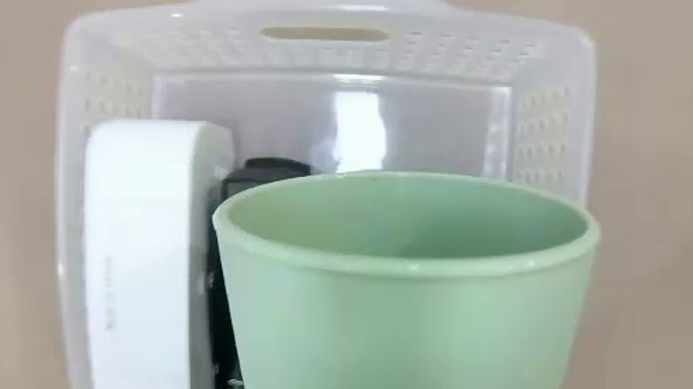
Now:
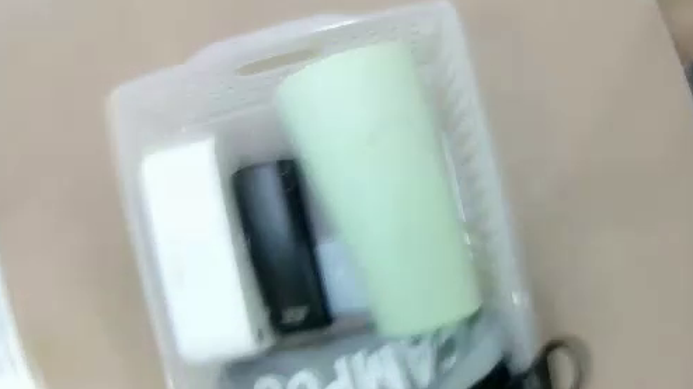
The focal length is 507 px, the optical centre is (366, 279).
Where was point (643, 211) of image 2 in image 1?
[688, 362]
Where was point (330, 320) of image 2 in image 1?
out of view
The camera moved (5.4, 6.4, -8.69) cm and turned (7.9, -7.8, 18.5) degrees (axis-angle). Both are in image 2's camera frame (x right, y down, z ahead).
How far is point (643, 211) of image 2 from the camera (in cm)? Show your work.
Same point in image 1: (688, 362)
Lens distortion: too large to triangulate
Estimated depth ≈ 32.9 cm
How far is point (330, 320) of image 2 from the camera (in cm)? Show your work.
Same point in image 1: out of view, so can't triangulate
Estimated depth ≈ 33.6 cm
